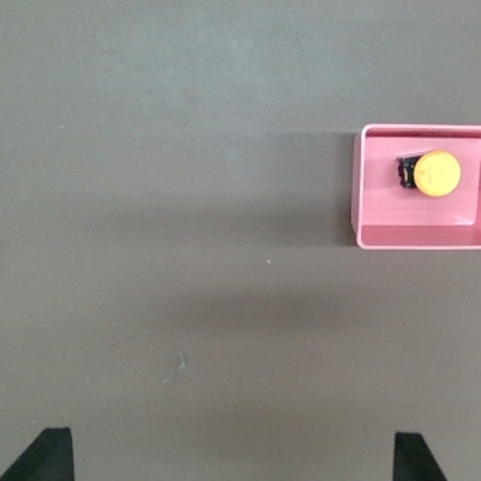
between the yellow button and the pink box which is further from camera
The pink box.

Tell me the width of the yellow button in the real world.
Approx. 1.5 inches.

